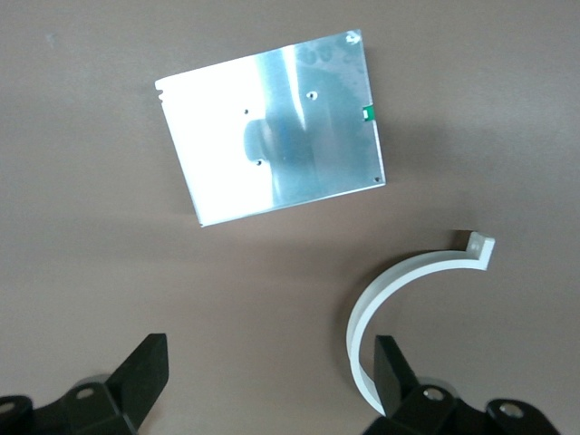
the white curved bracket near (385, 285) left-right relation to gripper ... right
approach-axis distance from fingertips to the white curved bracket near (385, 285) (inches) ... 4.4
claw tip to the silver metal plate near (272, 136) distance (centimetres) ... 13.2
